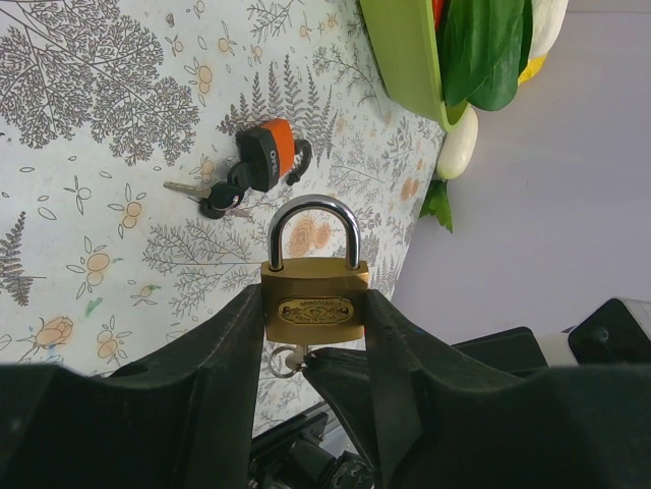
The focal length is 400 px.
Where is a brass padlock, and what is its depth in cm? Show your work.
Location: (312, 295)
Edge pixels: (261, 269), (367, 269)
Apparent size = 367 − 261 = 106 px
Real size ≈ 3.6 cm
Depth = focal length × real size ÷ apparent size = 400 × 3.6 ÷ 106 = 13.6 cm
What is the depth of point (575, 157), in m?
0.658
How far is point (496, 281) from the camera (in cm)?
69.9
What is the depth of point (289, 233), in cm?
38.9
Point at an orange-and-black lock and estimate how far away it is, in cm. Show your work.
Location: (268, 145)
Edge pixels: (266, 191), (276, 119)
Apparent size = √((276 − 266)² + (191 − 119)²) = 73 px
Real size ≈ 5.5 cm
Depth = focal length × real size ÷ apparent size = 400 × 5.5 ÷ 73 = 30.1 cm
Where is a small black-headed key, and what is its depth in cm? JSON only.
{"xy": [225, 196], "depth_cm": 27.4}
